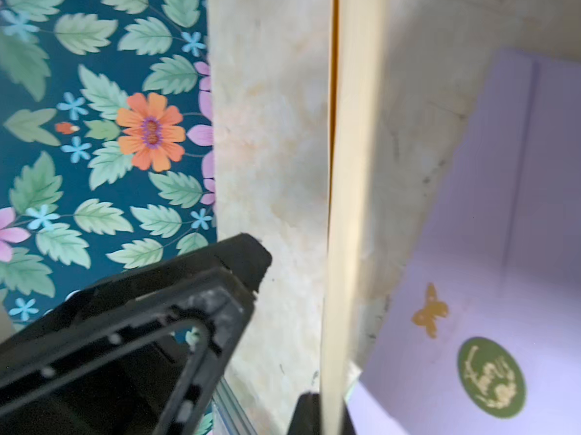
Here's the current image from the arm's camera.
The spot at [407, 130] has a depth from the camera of 17 cm.
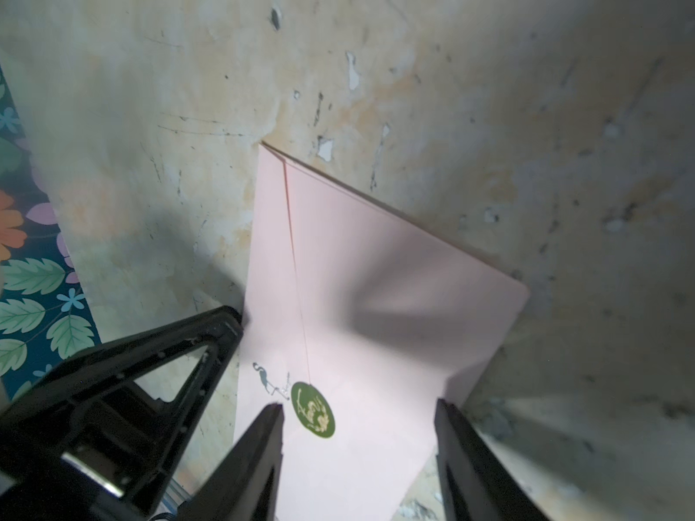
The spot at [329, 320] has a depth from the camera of 12 cm.
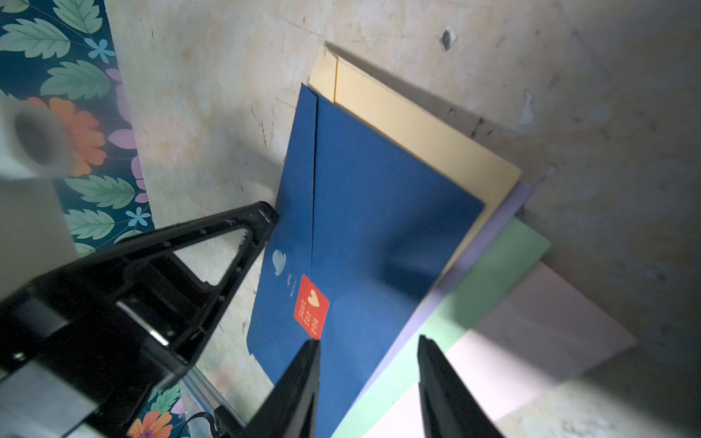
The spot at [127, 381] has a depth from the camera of 10 cm.
